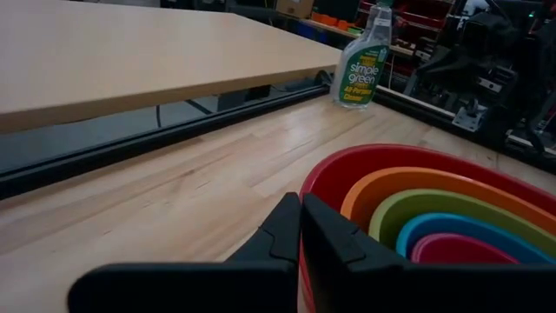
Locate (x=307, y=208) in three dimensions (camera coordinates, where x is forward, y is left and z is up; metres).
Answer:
(0.092, -0.009, -0.016)

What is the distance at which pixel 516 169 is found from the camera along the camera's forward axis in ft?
1.837

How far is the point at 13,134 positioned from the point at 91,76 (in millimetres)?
137

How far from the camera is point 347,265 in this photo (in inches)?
2.40

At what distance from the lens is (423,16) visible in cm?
364.9

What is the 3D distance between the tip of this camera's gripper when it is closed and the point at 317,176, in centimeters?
8.1

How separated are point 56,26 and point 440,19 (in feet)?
13.705

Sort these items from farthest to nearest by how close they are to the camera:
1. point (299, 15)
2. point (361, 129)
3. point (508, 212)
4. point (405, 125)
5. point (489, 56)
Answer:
point (299, 15) → point (405, 125) → point (361, 129) → point (489, 56) → point (508, 212)

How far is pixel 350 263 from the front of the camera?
0.060 m

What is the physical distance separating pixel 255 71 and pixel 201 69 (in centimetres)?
11.8

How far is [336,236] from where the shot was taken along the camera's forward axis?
72 mm

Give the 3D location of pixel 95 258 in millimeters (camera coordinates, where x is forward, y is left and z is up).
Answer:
(231, 154, -82)

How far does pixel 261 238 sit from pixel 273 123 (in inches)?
17.75

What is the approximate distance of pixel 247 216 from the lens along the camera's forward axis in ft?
1.008

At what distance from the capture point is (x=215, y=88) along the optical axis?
1.739 feet

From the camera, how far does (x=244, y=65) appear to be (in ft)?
2.112

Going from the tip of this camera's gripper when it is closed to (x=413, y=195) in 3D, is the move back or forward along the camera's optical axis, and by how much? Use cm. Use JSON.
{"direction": "forward", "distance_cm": 12.2}

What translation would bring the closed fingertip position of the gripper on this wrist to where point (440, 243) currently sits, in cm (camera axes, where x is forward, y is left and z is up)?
(10.5, -11.3, -4.5)

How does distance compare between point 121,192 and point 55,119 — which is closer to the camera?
point 121,192

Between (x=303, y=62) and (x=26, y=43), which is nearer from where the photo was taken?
(x=26, y=43)

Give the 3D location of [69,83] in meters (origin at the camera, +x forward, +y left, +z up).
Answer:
(0.401, 0.303, 0.109)

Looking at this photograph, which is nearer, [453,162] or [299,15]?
[453,162]

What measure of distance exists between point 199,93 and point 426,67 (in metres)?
0.394

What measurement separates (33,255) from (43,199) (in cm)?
6.6

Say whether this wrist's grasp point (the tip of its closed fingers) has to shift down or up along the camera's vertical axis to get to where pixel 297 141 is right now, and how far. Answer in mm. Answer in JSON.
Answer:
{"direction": "up", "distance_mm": 49}

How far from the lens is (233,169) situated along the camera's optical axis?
0.371m

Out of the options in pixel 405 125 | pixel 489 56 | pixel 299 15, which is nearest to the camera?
pixel 489 56
